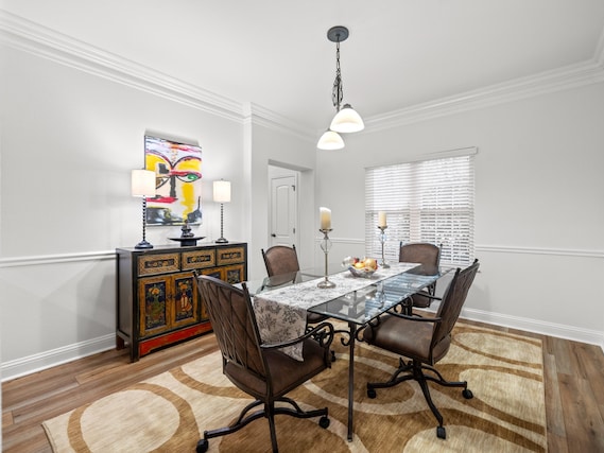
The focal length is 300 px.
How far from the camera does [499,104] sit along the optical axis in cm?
344

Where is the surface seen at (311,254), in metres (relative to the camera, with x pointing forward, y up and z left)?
(5.14, -0.47, -0.17)

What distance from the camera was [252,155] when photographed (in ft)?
13.5

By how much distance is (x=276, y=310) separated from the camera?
1.90 metres

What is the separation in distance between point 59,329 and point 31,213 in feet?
3.33

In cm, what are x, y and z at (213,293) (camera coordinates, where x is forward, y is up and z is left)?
(153, -33, 44)

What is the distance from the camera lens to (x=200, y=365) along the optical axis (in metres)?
2.63

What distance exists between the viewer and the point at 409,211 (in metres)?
4.15

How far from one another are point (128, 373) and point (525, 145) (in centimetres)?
449

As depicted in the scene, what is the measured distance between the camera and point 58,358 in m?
2.71

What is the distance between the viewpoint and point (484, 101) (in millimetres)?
3519

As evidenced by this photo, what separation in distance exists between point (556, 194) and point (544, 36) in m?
1.56

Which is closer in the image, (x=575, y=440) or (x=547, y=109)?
(x=575, y=440)

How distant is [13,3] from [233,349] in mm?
2918

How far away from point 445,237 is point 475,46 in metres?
2.15

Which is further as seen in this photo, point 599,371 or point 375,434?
point 599,371

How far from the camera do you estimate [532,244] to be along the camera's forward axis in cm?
326

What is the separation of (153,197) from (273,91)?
6.03ft

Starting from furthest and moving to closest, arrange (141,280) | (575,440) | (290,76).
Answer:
(290,76) > (141,280) > (575,440)

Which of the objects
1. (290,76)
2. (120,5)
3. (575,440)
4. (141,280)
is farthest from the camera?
(290,76)

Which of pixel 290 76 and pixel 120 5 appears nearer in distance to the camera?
pixel 120 5

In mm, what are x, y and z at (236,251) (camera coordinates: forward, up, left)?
(3434, -285, 732)

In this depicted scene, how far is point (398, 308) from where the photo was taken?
3.73m
